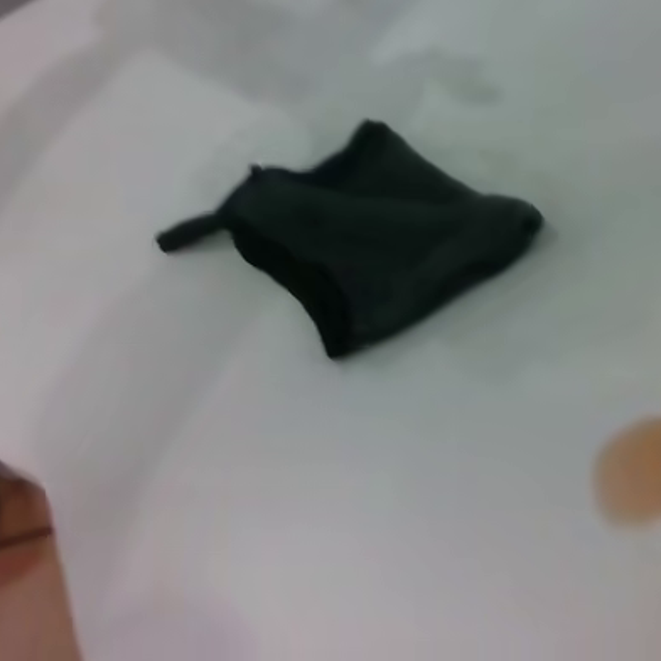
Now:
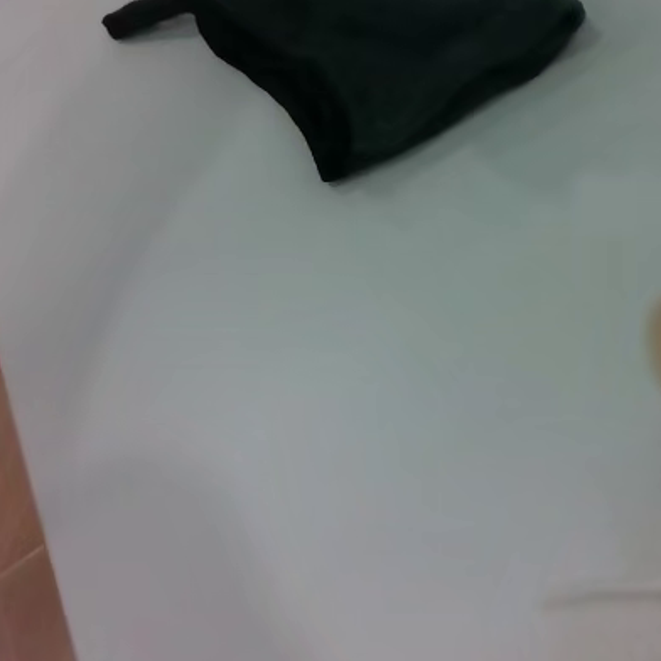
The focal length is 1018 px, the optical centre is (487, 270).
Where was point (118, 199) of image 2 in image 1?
[161, 382]
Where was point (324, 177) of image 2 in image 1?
[331, 356]
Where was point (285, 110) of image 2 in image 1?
[301, 303]
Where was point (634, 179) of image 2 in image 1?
[583, 349]
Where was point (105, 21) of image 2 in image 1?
[157, 237]
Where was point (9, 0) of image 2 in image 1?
[78, 225]
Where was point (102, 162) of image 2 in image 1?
[148, 352]
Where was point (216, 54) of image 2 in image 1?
[247, 261]
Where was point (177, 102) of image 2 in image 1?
[213, 301]
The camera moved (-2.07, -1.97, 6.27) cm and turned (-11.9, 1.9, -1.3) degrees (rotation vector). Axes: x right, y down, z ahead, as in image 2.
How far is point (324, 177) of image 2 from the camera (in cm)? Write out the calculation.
Match in image 1: (331, 356)
Lens distortion: small
Without the rotation = (331, 356) rotated by (11.9, -1.9, 1.3) degrees = (296, 140)
Parallax in y = 140 - 177 = -37 px
Pixels from centre = 140 - 270 = -130 px
Depth = (focal length × move down - pixels from centre × move ahead) / parallax = (1018 × (-1.97) - (-130) × 6.27) / (-37) = (-2005.46 - (-815.1)) / (-37) = -1190.36 / (-37) = 32.2 cm
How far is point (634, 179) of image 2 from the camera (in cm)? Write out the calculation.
Match in image 1: (583, 349)
Lens distortion: small
Without the rotation = (583, 349) rotated by (11.9, -1.9, 1.3) degrees = (550, 139)
Parallax in x = 550 - 634 = -84 px
Pixels from centre = 550 - 487 = 63 px
Depth = (focal length × move right - pixels from centre × move ahead) / parallax = (1018 × (-2.07) - 63 × 6.27) / (-84) = (-2107.26 - 395.01) / (-84) = -2502.27 / (-84) = 29.8 cm
